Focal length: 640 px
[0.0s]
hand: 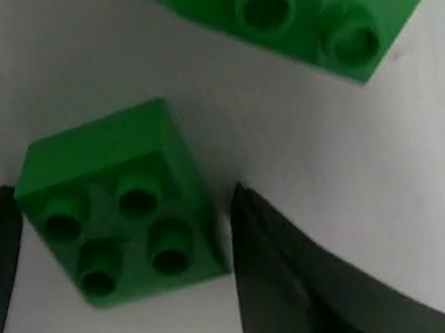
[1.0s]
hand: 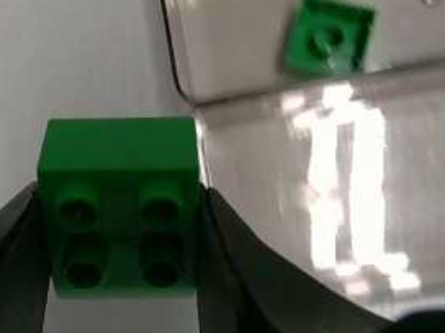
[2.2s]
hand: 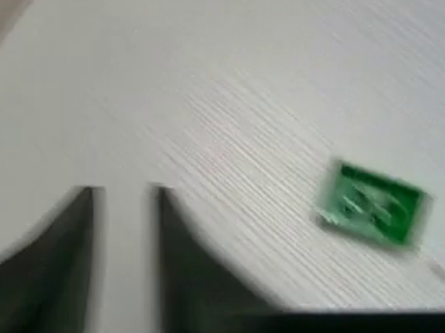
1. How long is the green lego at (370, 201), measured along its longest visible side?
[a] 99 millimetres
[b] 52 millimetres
b
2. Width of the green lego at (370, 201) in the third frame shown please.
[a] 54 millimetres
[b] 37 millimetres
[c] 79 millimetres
b
